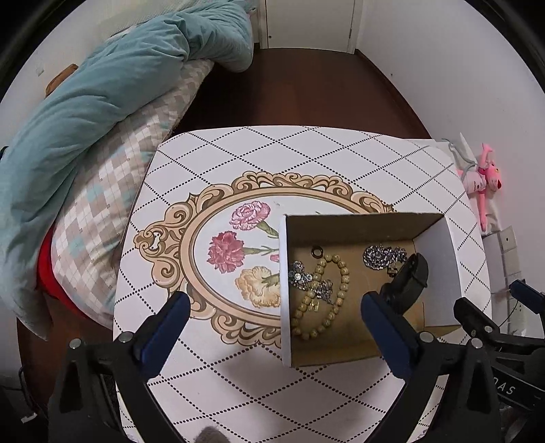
Operator: Looking at this photo, what's the depth of the spot at x=386, y=262? [centimeters] Return JSON.
Robot: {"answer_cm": 21.7}
Operator: Estimate the distance from the camera to the spot at x=352, y=312. [centimeters] Return JSON.
Robot: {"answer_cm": 20.0}
Operator: Give the depth of the spot at x=234, y=206 relative to the camera. [centimeters] Return JSON.
Robot: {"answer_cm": 25.4}
Operator: Where along the depth axis is the spot at x=365, y=316, counting from the camera? [centimeters] Return JSON.
Robot: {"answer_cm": 10.2}
Operator: Need the farther of the spot at x=379, y=82 and the spot at x=122, y=311 from the camera. Return JSON.
Robot: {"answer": "spot at x=379, y=82"}
Operator: How far off is the spot at x=113, y=293 from whoever took this picture? [centimeters] Return JSON.
Robot: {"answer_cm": 23.4}
